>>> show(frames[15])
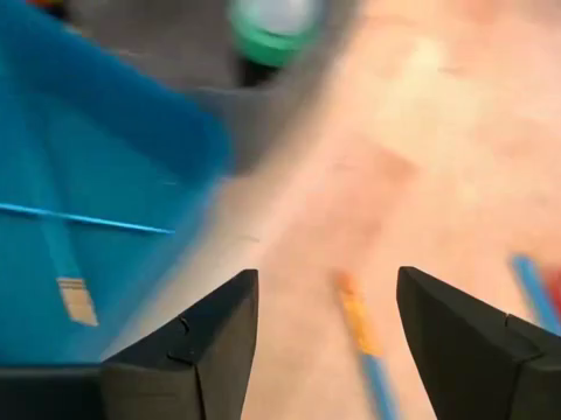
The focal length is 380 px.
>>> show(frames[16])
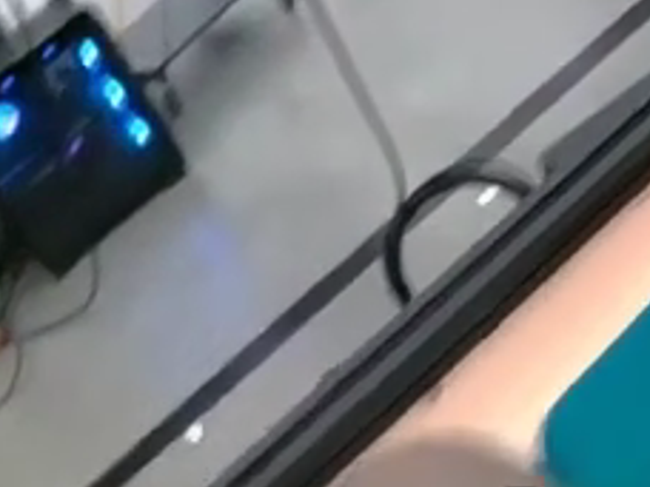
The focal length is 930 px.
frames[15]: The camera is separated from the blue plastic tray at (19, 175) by 20 cm.
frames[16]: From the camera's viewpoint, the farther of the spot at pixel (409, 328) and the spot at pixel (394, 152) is the spot at pixel (394, 152).
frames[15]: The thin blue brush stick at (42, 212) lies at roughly 19 cm from the camera.
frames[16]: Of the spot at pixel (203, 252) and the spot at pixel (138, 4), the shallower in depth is the spot at pixel (203, 252).
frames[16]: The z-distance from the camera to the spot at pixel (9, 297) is 237 cm.
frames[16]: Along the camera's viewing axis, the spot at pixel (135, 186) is 241 cm out.
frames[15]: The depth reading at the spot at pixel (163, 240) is 20 cm.
